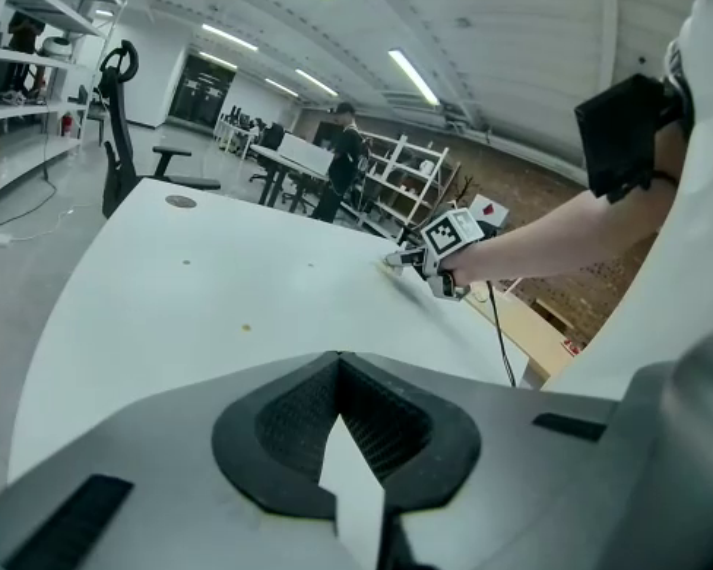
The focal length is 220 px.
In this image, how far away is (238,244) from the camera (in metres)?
0.305

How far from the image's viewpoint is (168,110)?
362.3 cm

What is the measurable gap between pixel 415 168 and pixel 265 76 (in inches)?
181.81

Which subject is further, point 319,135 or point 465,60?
point 319,135

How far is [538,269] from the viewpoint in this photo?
11.81 inches

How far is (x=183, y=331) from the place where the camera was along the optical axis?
15.9 centimetres

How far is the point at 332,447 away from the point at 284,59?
6298mm

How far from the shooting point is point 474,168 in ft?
11.171

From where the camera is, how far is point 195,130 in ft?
13.426

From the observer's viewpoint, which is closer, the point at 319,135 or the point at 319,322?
the point at 319,322

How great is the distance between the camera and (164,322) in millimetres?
152

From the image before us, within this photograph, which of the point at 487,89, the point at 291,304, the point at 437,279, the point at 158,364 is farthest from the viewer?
the point at 487,89

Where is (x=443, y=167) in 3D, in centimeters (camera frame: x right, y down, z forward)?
(167.8, -214.2, 366.4)

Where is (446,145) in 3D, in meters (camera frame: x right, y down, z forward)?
(1.837, -2.666, 3.690)

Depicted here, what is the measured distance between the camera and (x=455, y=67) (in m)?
2.025

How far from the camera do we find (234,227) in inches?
13.37

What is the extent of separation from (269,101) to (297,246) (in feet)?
21.065

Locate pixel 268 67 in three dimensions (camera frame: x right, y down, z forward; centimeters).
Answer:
(-218.4, -549.9, 372.9)

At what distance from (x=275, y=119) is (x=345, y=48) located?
9.237 ft

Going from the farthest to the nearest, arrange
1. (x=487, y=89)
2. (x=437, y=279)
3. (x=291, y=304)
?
1. (x=487, y=89)
2. (x=437, y=279)
3. (x=291, y=304)

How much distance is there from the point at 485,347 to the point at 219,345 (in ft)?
1.596

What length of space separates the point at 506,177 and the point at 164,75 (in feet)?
25.403

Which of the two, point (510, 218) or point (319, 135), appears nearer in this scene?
point (510, 218)
